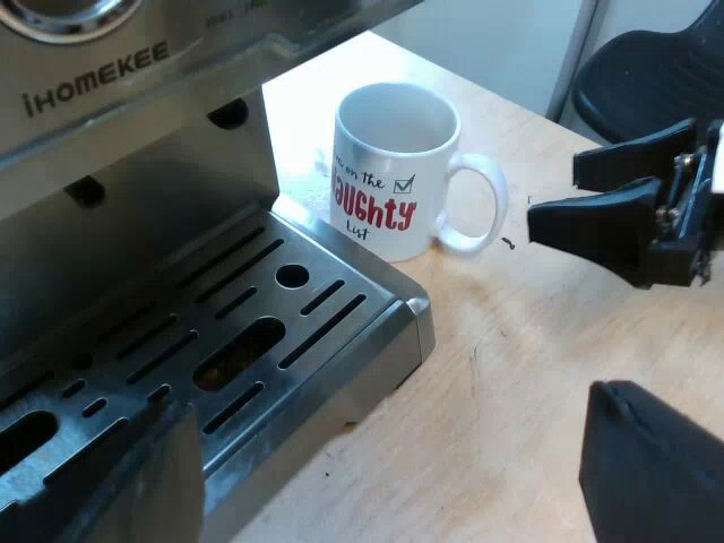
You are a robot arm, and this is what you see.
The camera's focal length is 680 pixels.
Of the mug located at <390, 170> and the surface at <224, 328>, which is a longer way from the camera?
the mug located at <390, 170>

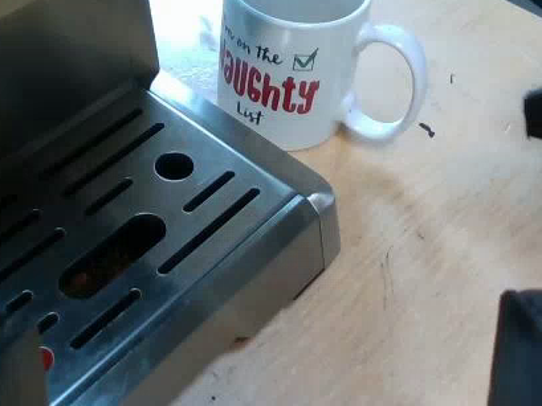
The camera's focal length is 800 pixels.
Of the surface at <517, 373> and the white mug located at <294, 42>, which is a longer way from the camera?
the white mug located at <294, 42>

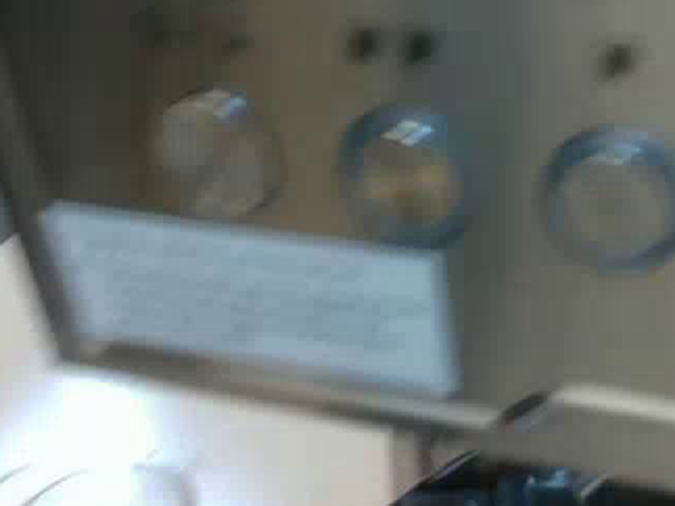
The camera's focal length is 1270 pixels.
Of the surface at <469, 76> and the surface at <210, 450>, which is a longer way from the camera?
the surface at <210, 450>

